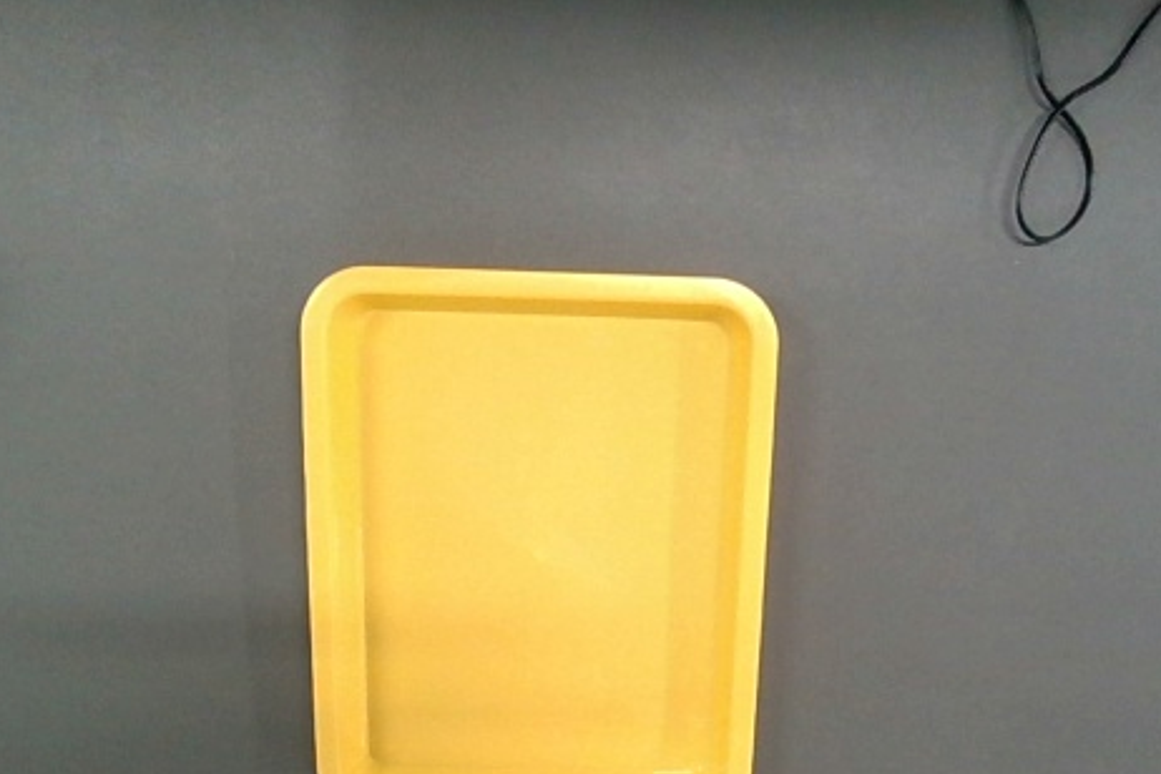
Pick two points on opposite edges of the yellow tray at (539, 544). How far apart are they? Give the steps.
Physical size ~ 26.7 cm
Edge pixels: (308, 544), (765, 554)
Size in the image = sqrt((765 - 308)**2 + (554 - 544)**2) = 457 px
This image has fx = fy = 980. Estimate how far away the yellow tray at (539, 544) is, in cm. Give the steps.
Depth = focal length * physical size / size in the image = 980 * 26.7 / 457 = 57.3 cm
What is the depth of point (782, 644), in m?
0.61
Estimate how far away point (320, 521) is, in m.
0.56
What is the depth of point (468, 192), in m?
0.55
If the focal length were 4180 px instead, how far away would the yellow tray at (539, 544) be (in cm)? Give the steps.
Depth = focal length * physical size / size in the image = 4180 * 26.7 / 457 = 244.2 cm
